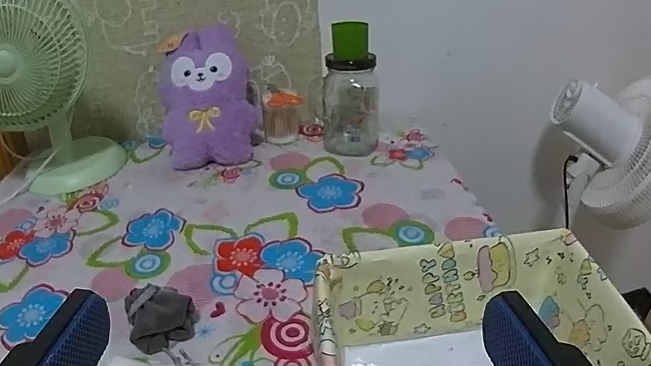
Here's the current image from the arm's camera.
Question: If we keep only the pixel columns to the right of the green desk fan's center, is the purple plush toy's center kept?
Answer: yes

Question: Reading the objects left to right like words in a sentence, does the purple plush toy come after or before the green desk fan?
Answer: after

